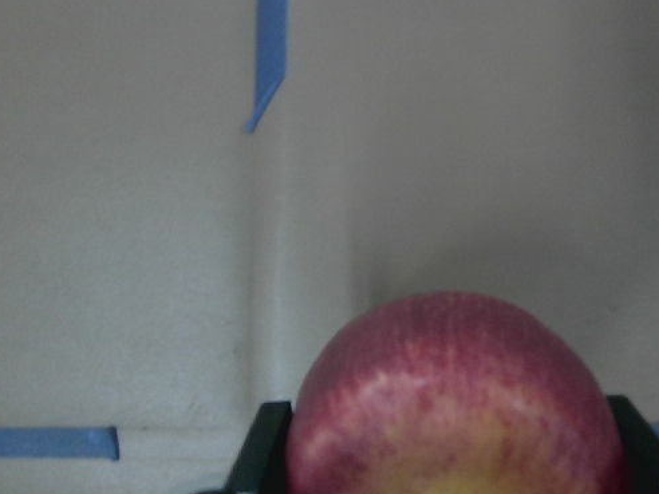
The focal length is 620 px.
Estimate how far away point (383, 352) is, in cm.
13.5
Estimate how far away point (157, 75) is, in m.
0.202
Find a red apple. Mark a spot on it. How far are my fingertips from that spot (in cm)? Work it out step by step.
Where the fingertips would meet: pixel (440, 423), depth ≈ 16.0 cm
Red apple: pixel (444, 407), depth ≈ 12.8 cm
Ahead = object depth - fingertip depth = 12.8 - 16.0 = -3.2 cm
Right of the fingertips ≈ -0.2 cm
Down from the fingertips ≈ -1.5 cm
Distance = √(ahead² + right² + down²) = √((-3.2)² + (-0.2)² + (-1.5)²) = 3.5 cm
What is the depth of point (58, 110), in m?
0.201
